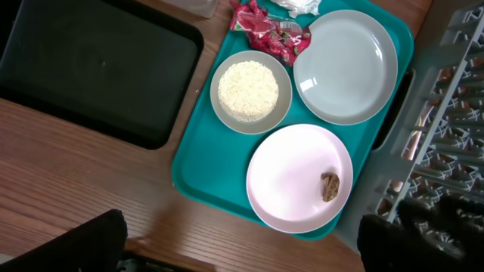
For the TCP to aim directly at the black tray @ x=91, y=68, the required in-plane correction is 0.23 m left and 0.00 m up.
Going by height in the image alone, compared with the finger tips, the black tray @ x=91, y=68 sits higher.
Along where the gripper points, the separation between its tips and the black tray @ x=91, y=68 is 0.30 m.
